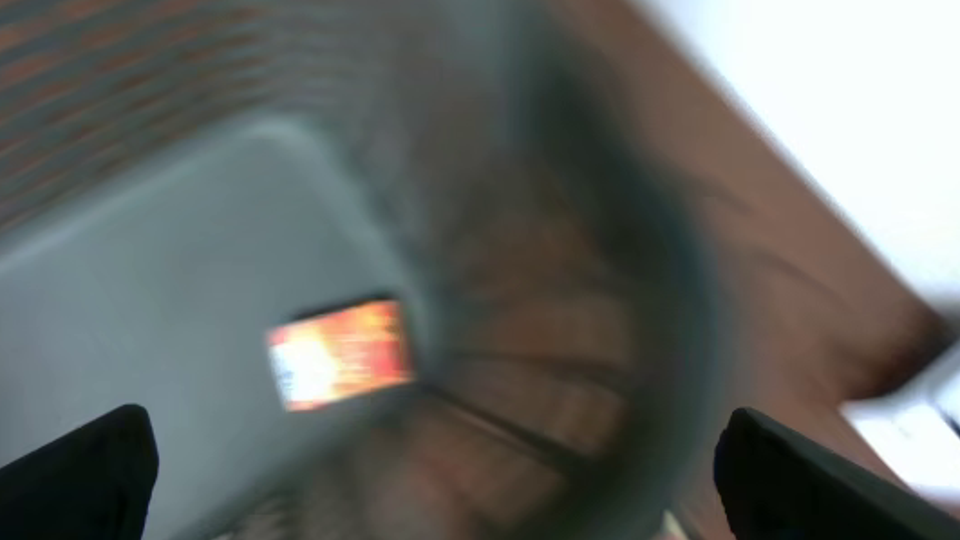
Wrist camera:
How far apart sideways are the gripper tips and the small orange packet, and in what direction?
The side offset from the fingertips to the small orange packet works out to 0.061 m left.

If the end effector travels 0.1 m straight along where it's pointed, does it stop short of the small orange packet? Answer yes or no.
Yes

